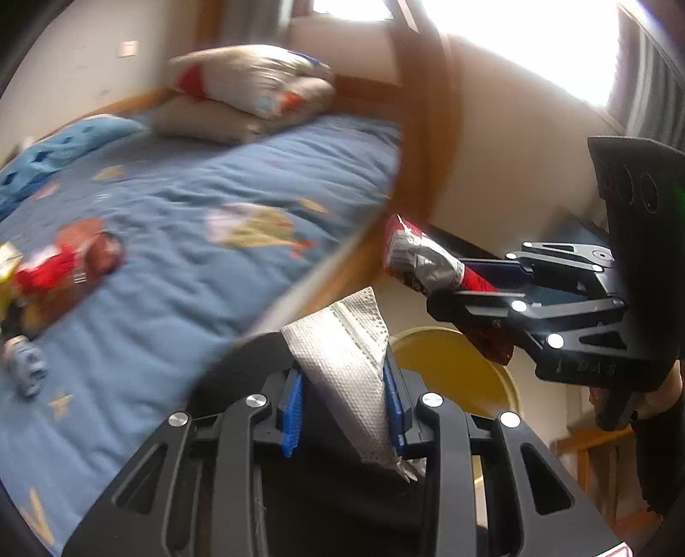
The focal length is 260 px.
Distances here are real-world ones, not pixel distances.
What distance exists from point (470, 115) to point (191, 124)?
0.98 m

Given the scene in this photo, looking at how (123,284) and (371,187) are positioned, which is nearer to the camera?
(123,284)

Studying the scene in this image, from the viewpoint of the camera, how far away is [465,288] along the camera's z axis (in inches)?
5.10

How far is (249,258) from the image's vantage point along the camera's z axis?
0.994 ft

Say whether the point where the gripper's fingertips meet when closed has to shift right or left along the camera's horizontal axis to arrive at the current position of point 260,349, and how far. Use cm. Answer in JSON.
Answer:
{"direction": "left", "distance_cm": 5.9}

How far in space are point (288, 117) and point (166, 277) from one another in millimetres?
637

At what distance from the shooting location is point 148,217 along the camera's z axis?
32.2 cm

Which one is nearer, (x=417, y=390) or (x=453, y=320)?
(x=417, y=390)

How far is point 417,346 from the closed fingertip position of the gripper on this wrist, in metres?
0.36

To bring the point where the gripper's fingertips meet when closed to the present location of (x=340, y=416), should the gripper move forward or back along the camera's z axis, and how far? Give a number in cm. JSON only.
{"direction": "back", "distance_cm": 3.8}

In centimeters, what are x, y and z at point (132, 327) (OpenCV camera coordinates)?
(-21.8, 4.3, 20.4)

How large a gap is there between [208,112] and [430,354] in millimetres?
846

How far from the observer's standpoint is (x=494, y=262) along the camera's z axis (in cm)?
14.5

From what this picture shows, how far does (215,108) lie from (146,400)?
0.75m

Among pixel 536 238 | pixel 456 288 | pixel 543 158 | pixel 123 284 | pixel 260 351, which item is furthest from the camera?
pixel 536 238

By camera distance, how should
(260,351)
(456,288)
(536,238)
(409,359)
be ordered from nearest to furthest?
1. (456,288)
2. (260,351)
3. (409,359)
4. (536,238)

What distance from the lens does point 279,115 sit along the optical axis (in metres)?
0.62

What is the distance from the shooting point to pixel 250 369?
161mm

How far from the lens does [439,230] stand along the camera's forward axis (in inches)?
44.18

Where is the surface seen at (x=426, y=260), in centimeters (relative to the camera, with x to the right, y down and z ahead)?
(4.2, -1.3, 13.0)

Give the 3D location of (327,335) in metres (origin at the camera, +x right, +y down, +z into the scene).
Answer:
(-0.007, 0.020, 0.107)

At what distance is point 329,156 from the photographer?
542 millimetres

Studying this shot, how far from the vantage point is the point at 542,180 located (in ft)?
2.51

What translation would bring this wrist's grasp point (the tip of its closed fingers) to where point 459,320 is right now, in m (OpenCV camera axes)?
(0.062, -0.016, 0.001)

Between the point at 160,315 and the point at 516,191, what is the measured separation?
1.17m

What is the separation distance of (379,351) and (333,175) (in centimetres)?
45.2

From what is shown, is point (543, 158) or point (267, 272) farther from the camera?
point (543, 158)
